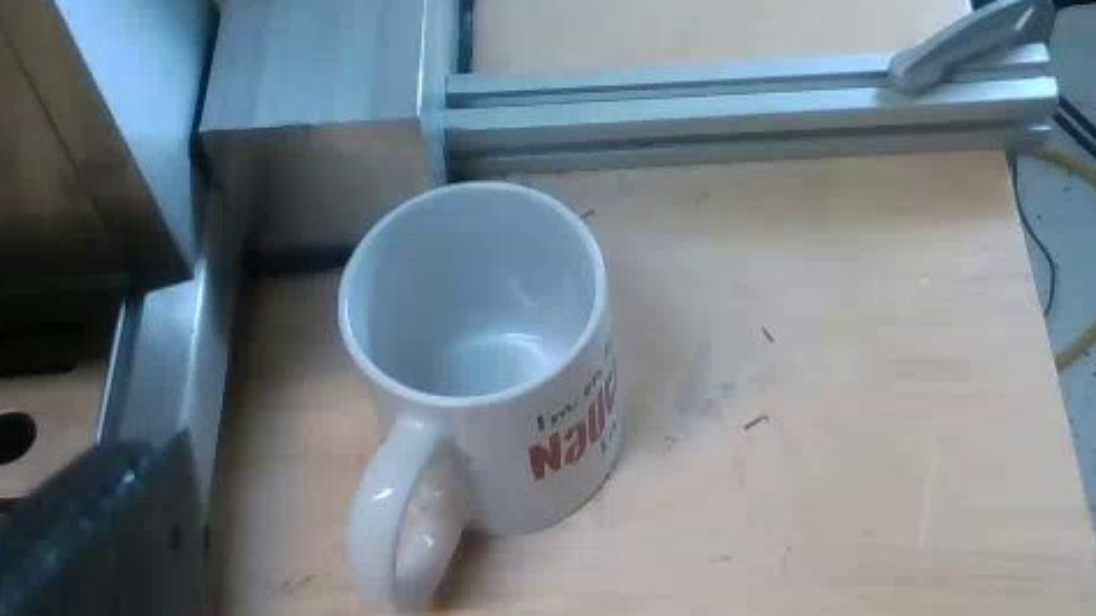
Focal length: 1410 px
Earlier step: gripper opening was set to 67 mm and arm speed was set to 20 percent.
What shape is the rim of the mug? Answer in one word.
Round

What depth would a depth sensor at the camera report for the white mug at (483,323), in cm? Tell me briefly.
About 48.7 centimetres.

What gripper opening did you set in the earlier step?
67 mm

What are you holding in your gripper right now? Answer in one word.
Nothing

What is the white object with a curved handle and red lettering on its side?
It is a mug.

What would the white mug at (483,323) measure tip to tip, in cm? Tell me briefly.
Probably 11.5 centimetres.

